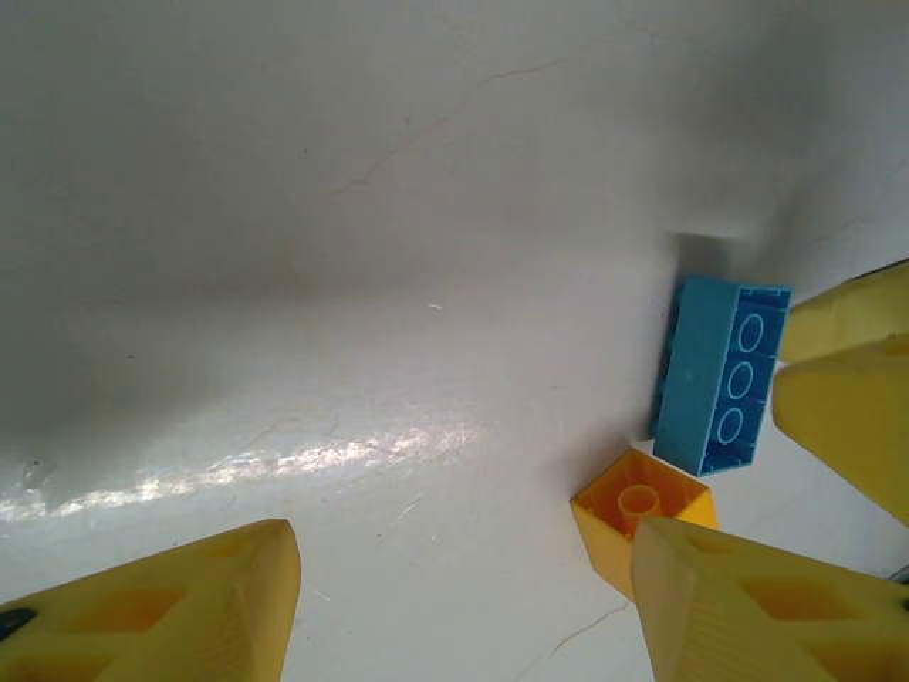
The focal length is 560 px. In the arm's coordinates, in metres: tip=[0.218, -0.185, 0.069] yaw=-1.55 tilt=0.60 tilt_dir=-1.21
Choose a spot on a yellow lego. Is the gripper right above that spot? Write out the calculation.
Yellow lego: pixel (639, 486)
Going straight down, the gripper lands at: (346, 437)
Error right in the picture ≈ 0.091 m
Error up in the picture ≈ -0.035 m
Picture right, in the arm's axes = (cos(yaw), sin(yaw)) = (cos(-1.55), sin(-1.55)) = (0.021, -1.000)
Picture up, in the arm's axes = (-sin(yaw), cos(yaw)) = (1.000, 0.021)
Move = error right · picture right + error up · picture up = 0.091 · (0.021, -1.000) + (-0.035) · (1.000, 0.021) = (-0.033, -0.092) m
New position = tip + move = (0.218, -0.185) + (-0.033, -0.092) = (0.185, -0.277) m
Length of the move = √((-0.033)² + (-0.092)²) = 0.098 m
Lined up (within 0.02 m)? 0.098 ≥ 0.02, so no
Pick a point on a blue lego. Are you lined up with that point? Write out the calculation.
Blue lego: pixel (725, 341)
Going straight down, the gripper lands at: (346, 437)
Error right in the picture ≈ 0.115 m
Error up in the picture ≈ 0.012 m
Picture right, in the arm's axes = (cos(yaw), sin(yaw)) = (cos(-1.55), sin(-1.55)) = (0.021, -1.000)
Picture up, in the arm's axes = (-sin(yaw), cos(yaw)) = (1.000, 0.021)
Move = error right · picture right + error up · picture up = 0.115 · (0.021, -1.000) + 0.012 · (1.000, 0.021) = (0.014, -0.115) m
New position = tip + move = (0.218, -0.185) + (0.014, -0.115) = (0.232, -0.300) m
Length of the move = √(0.014² + (-0.115)²) = 0.116 m
Lined up (within 0.02 m)? 0.116 ≥ 0.02, so no
